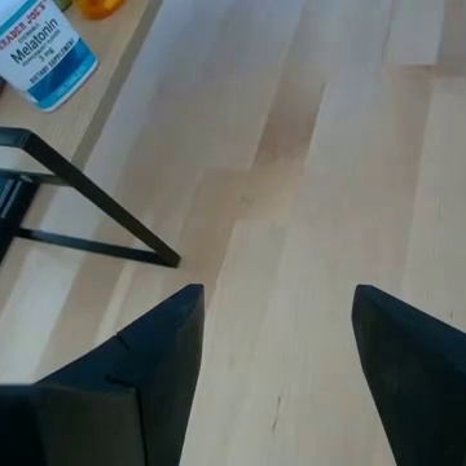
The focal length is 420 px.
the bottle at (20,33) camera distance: 8.7 in.
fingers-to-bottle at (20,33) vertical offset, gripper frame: 3.2 in up.
